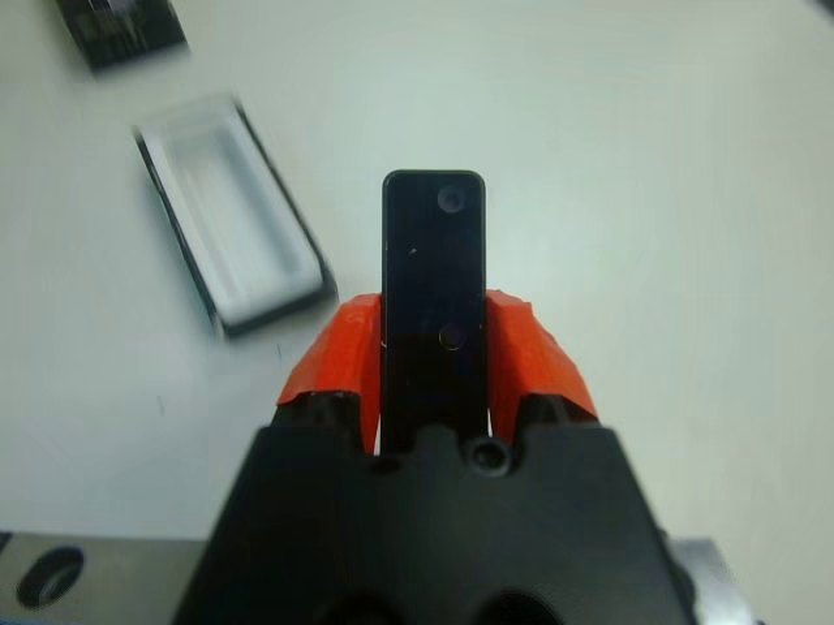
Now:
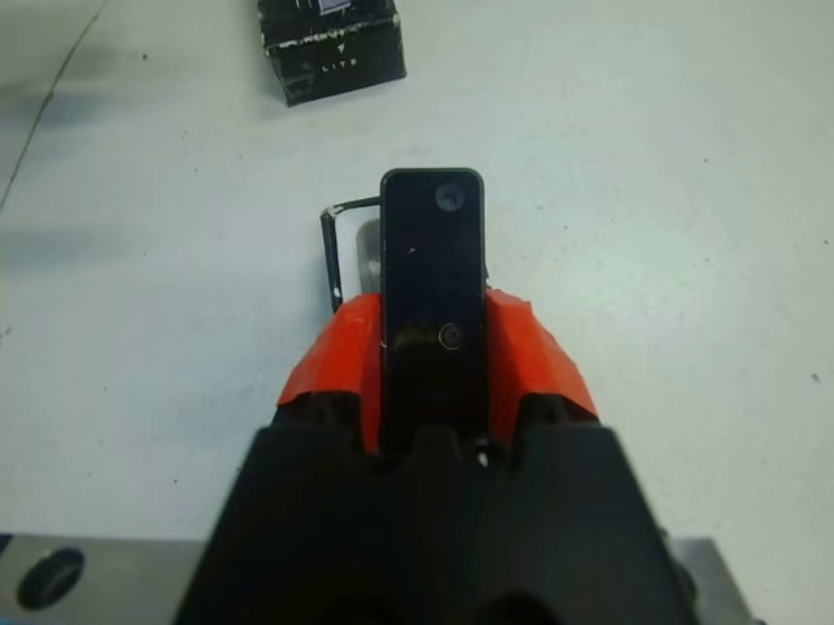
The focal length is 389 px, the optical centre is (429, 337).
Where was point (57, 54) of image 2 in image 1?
out of view
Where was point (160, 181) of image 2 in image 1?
[0, 172]
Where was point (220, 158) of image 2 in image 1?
[52, 147]
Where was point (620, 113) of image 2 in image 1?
[361, 90]
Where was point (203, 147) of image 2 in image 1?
[35, 142]
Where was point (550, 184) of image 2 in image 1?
[322, 136]
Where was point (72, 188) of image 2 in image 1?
out of view
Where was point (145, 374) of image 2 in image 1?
[12, 313]
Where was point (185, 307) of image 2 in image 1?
[40, 258]
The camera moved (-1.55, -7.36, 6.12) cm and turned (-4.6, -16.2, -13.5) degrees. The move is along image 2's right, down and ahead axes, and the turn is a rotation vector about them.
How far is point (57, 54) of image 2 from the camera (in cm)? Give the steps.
In image 1: out of view, so can't triangulate
Depth ~ 19.0 cm
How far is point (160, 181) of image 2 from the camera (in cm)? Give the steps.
In image 1: (0, 172)
Lens distortion: too large to triangulate
Depth ~ 16.1 cm
